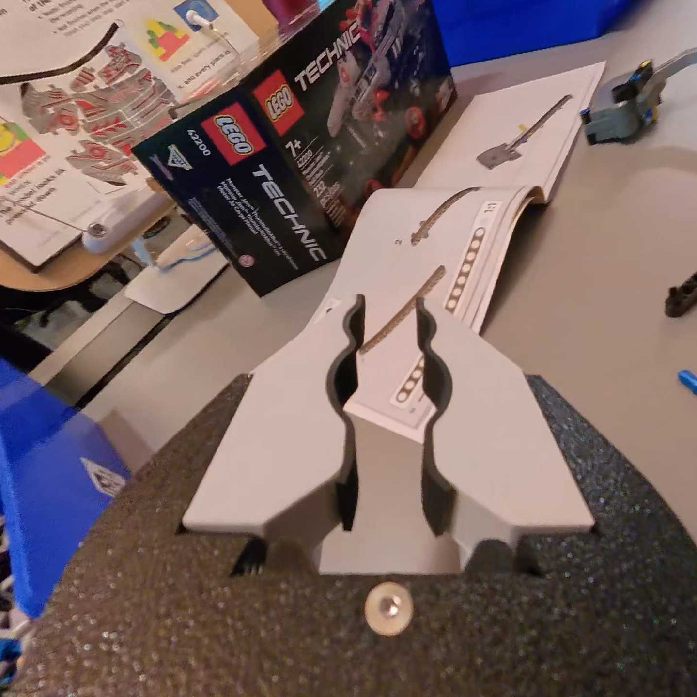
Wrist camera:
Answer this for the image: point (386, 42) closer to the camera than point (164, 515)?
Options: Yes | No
No
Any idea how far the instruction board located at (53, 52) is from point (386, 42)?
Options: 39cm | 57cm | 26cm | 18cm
26cm
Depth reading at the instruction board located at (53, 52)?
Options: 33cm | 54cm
33cm
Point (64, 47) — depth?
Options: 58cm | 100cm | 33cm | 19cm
33cm
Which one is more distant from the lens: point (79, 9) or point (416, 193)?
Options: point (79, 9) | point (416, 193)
point (79, 9)
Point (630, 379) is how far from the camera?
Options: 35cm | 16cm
16cm
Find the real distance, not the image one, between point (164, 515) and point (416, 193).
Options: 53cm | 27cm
27cm
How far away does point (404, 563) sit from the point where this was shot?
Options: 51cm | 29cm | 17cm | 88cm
17cm
